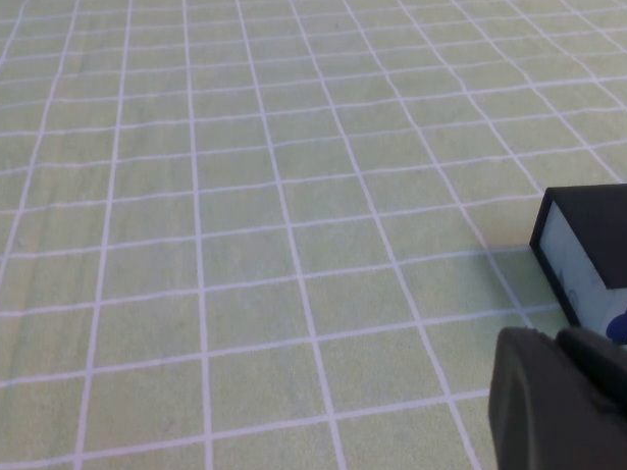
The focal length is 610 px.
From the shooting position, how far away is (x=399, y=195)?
336 millimetres

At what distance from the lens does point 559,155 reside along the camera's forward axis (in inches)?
14.12

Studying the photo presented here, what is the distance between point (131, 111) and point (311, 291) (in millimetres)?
204

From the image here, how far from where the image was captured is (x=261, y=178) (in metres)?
0.351

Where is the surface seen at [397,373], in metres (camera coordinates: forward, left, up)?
(0.251, -0.034, -0.057)

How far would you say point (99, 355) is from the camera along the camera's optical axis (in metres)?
0.262

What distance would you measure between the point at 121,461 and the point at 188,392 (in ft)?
0.116

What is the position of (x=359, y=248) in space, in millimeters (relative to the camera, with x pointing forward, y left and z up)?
(307, -23, -7)

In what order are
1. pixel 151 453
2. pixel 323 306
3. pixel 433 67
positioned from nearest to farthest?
pixel 151 453 < pixel 323 306 < pixel 433 67

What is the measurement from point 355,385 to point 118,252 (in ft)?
0.461

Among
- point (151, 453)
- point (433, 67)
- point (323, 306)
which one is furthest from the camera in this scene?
point (433, 67)

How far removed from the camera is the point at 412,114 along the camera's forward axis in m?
0.396

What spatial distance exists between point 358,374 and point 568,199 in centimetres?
11.9

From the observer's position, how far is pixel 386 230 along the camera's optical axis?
31.6 centimetres

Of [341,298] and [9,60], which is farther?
[9,60]

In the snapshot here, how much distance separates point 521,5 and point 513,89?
14.0 centimetres

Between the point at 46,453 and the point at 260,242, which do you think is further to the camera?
the point at 260,242

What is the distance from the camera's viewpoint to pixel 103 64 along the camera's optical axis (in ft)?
1.514

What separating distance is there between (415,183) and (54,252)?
0.194m

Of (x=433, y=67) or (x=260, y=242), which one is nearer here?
(x=260, y=242)

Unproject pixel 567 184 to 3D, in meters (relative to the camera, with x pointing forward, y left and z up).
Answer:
(0.338, -0.138, 0.028)

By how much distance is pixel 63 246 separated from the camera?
31.4cm

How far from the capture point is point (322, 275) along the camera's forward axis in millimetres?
293
